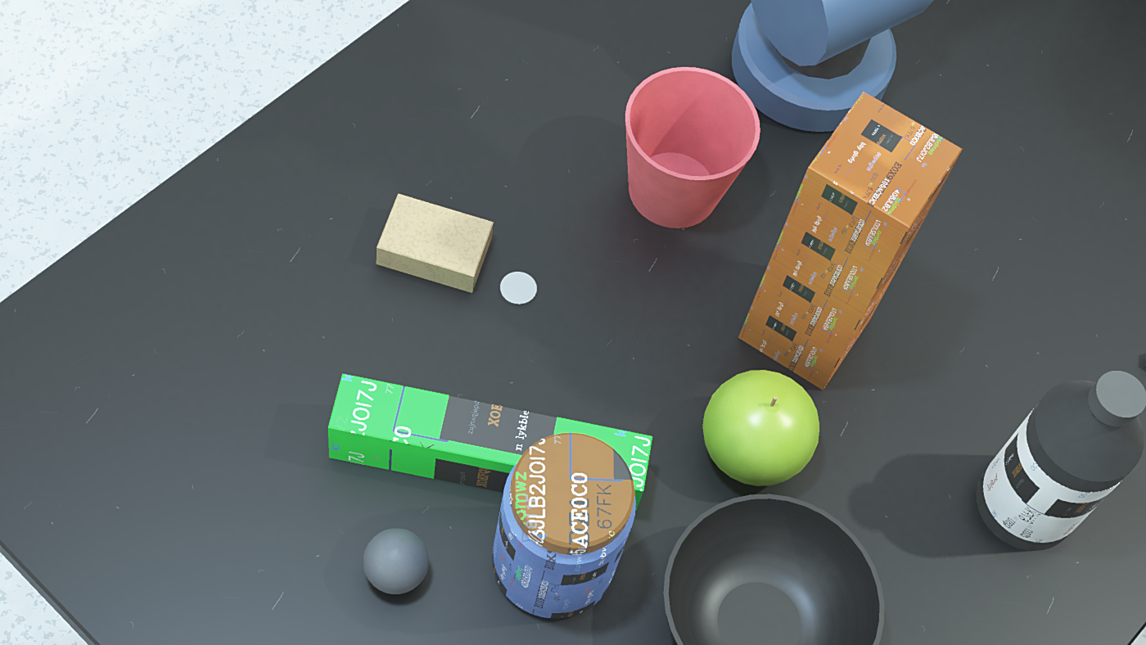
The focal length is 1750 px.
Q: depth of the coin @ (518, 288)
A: About 118.7 centimeters.
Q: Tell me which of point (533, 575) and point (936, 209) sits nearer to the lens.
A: Point (533, 575).
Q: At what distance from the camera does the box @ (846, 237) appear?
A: About 103.3 centimeters.
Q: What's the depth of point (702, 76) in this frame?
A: About 119.0 centimeters.
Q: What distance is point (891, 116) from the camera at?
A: About 102.7 centimeters.
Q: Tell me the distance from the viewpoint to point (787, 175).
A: About 125.7 centimeters.
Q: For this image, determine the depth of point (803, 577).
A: About 110.3 centimeters.
